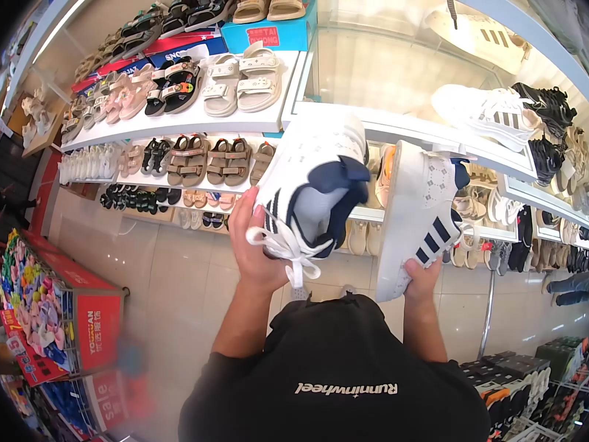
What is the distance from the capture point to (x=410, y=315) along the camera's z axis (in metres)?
0.358

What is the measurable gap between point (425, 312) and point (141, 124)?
0.747m

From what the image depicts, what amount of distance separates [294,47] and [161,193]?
1180mm

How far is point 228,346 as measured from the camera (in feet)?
1.194

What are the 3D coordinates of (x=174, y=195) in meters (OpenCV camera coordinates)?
(-0.756, -0.157, 1.275)

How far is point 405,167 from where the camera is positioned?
0.232 metres

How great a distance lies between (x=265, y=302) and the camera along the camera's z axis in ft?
1.168

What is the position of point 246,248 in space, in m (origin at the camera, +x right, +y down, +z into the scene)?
(-0.062, 0.036, 0.288)

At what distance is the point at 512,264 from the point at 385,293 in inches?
67.00

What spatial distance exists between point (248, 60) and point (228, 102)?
89 millimetres

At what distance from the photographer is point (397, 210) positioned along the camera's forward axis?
0.850ft

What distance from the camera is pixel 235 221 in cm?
29.6

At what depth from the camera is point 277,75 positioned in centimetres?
38.1

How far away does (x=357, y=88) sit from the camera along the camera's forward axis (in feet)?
2.318

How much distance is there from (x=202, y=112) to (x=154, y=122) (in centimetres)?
15.5

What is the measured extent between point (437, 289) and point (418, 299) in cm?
151.6

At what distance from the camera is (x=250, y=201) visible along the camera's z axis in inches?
11.34

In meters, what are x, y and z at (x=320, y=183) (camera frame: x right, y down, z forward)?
(0.020, -0.029, 0.175)
